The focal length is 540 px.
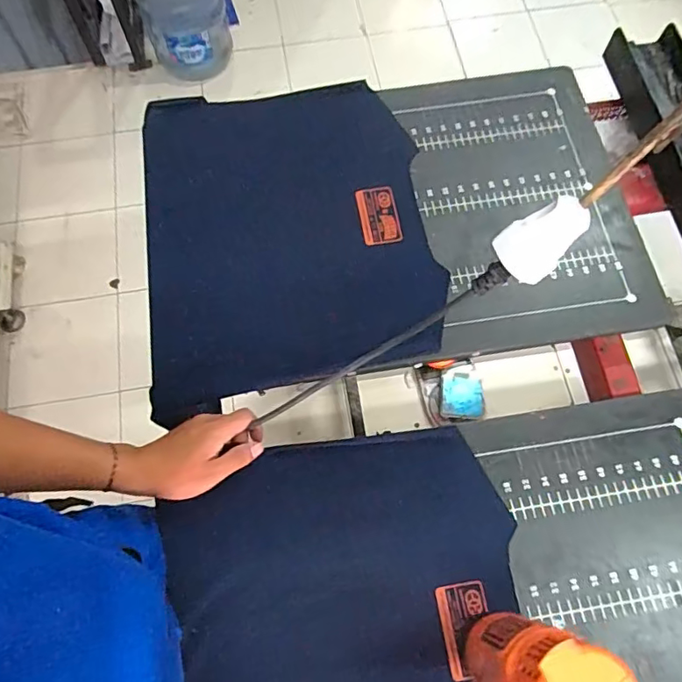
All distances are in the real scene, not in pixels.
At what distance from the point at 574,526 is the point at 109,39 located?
2529 millimetres

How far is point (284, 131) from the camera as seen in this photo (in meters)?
0.75

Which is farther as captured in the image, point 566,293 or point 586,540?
point 566,293

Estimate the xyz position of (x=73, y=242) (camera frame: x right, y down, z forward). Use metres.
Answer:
(-0.915, -0.335, 1.840)

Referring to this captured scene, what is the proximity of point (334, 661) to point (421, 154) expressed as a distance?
604 mm

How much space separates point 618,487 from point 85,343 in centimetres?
154.4

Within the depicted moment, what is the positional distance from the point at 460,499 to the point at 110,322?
1430mm

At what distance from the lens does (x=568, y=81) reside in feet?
2.54

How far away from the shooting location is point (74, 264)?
70.35 inches

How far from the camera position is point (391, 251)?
676 mm

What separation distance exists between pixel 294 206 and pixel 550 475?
452 millimetres

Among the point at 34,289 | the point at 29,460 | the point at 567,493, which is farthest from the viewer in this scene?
the point at 34,289

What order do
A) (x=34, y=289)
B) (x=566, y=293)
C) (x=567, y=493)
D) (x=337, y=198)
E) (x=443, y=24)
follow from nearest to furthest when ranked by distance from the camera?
1. (x=567, y=493)
2. (x=566, y=293)
3. (x=337, y=198)
4. (x=34, y=289)
5. (x=443, y=24)

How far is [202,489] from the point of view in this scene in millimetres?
531

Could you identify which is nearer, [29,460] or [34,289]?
[29,460]

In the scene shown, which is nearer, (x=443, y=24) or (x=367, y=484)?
(x=367, y=484)

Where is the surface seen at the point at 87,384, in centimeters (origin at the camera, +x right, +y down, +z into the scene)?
(-75.3, 13.0, 158.6)

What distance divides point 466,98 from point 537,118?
0.329 ft

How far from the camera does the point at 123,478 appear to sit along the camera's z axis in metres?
0.50

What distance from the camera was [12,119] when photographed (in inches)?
82.28

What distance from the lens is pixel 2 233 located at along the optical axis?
1843 mm

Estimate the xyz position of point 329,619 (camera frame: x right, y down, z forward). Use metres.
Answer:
(-0.011, 0.271, 0.514)

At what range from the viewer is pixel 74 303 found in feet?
5.61
